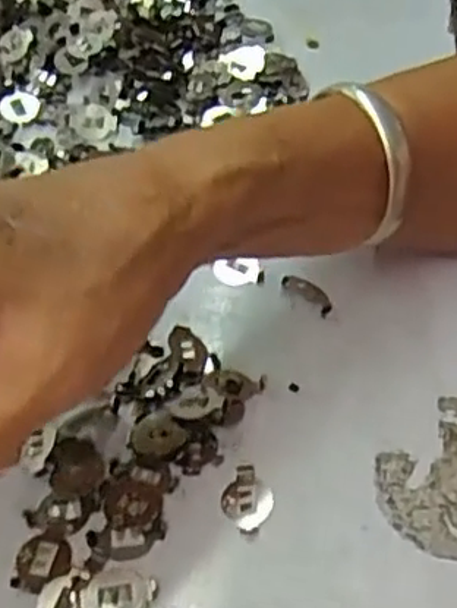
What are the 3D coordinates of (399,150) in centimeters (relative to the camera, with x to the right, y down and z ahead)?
(5.9, -5.3, 28.8)

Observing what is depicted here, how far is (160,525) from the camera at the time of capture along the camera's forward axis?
0.270 meters

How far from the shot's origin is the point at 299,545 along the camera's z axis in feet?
0.863

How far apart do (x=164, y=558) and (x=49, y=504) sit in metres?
0.042

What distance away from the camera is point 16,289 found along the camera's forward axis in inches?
8.10

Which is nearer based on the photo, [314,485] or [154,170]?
[154,170]

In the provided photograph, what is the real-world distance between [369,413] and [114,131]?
0.598 feet

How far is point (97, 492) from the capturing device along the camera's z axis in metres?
0.278

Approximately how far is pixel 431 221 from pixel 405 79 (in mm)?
54

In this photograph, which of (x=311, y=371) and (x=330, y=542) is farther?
(x=311, y=371)

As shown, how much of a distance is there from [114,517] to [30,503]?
0.090 feet

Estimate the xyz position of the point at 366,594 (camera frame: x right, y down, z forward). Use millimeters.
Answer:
(41, 87, 253)

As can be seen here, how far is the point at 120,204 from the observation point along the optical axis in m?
0.216

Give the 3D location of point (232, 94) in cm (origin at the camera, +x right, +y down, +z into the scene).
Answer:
(0.2, -9.7, 39.6)

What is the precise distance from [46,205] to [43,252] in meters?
0.013

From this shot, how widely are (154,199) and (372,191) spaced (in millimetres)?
88

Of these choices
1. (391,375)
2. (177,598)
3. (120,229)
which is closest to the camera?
(120,229)

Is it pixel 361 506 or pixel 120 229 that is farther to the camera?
pixel 361 506

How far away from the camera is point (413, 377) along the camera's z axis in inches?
12.01

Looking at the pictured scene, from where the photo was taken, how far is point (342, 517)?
10.59 inches

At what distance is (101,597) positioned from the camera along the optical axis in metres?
0.255

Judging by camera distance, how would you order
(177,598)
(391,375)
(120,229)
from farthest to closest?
1. (391,375)
2. (177,598)
3. (120,229)

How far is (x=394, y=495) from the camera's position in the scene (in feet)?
0.895
